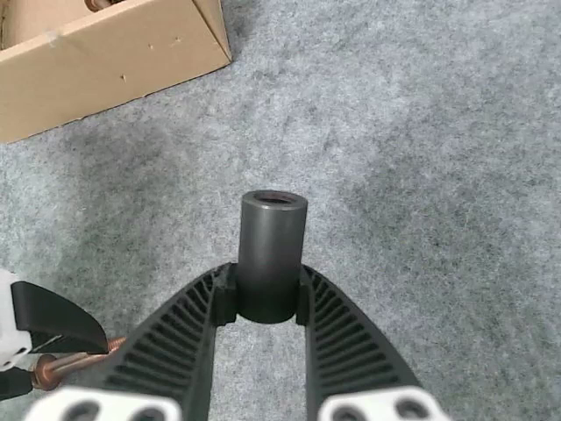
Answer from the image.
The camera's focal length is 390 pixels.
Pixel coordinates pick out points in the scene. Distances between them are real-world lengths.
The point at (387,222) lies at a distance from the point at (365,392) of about 14.4 cm.
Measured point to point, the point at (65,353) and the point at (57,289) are 4.0 cm apart.
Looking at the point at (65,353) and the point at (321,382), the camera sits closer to the point at (321,382).
